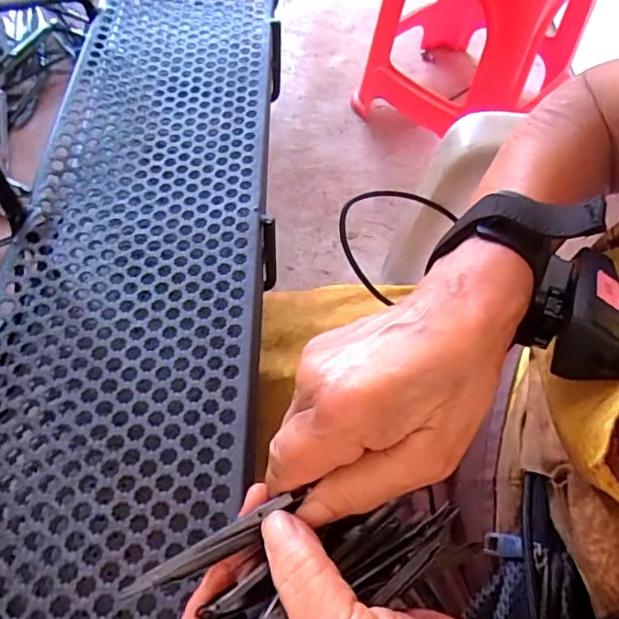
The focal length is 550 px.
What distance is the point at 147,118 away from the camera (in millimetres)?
384

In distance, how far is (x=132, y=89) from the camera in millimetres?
395

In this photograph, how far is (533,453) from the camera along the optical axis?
303 mm

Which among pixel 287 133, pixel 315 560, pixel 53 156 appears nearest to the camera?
pixel 315 560

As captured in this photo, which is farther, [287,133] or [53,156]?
[287,133]

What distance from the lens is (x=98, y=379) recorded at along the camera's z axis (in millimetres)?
286

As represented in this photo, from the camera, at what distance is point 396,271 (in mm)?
550

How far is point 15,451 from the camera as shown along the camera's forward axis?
0.868 feet

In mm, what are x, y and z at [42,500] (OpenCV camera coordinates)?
(-119, 84, 256)

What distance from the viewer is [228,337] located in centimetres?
29.9

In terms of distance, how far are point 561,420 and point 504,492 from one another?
8.1 cm

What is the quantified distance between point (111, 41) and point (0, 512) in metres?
0.339

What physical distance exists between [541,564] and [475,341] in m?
0.144

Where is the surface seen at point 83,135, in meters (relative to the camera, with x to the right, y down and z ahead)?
(-0.153, -0.118, 0.364)

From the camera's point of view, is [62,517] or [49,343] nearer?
[62,517]

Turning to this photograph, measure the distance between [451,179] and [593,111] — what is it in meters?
0.149

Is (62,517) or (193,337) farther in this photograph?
(193,337)

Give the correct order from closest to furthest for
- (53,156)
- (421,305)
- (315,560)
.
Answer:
(315,560)
(421,305)
(53,156)

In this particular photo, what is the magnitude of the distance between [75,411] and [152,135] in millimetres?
198

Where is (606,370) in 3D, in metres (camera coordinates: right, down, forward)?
(0.128, 0.026, 0.240)

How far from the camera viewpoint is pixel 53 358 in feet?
0.947

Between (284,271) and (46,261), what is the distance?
2.491 ft

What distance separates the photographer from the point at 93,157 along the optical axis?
14.06 inches
